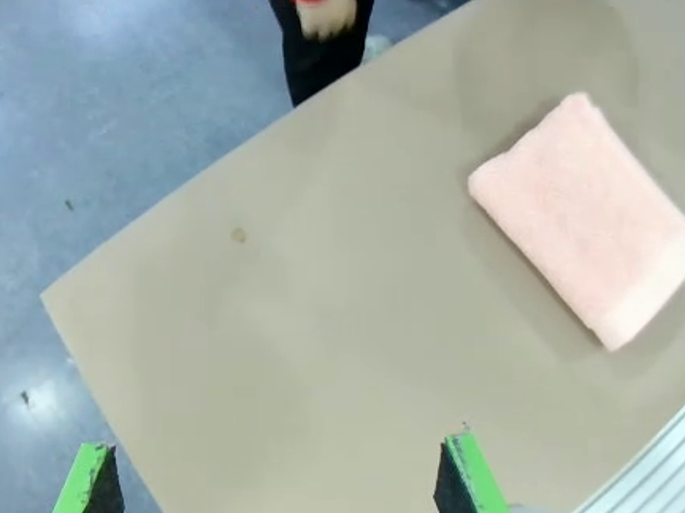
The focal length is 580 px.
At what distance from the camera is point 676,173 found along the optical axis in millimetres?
693

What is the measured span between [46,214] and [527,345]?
1.578 meters

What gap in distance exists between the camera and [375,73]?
74.8 centimetres

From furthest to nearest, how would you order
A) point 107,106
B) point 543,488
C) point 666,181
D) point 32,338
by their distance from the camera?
point 107,106 → point 32,338 → point 666,181 → point 543,488

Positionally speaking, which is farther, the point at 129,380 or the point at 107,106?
the point at 107,106

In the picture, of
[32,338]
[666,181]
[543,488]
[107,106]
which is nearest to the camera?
[543,488]

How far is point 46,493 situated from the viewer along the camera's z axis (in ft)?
4.697

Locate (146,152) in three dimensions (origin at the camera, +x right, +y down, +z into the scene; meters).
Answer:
(-0.609, -0.334, 1.718)

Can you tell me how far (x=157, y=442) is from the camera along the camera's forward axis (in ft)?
2.026

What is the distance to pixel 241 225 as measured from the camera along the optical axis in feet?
2.267

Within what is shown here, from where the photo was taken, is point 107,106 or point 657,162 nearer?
point 657,162

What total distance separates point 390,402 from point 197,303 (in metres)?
0.254

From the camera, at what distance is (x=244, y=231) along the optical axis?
688mm

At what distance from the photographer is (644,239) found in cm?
60.2

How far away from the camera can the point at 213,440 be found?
617 mm

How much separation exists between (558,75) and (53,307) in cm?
74.8

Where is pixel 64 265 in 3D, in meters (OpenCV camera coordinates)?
(-0.852, 0.019, 1.626)

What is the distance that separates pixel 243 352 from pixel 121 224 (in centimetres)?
116.9

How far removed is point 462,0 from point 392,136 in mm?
1267

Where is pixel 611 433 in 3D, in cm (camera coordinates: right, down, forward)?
(31.9, 19.9, 60.2)

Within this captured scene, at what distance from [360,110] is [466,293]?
27.1cm

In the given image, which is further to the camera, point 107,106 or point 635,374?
point 107,106

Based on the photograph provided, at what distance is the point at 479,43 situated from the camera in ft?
2.487
